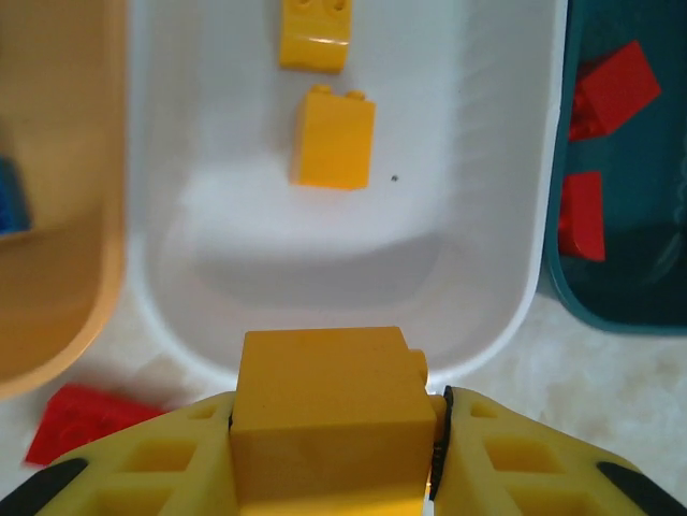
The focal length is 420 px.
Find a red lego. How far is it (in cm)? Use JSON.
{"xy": [616, 85], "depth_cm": 21.5}
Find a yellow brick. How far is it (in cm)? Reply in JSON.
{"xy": [333, 151], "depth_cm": 18.6}
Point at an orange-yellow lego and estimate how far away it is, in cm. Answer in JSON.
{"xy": [316, 26], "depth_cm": 19.0}
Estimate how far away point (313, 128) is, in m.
0.18
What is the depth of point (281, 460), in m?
0.08
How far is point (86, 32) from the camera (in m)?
0.18
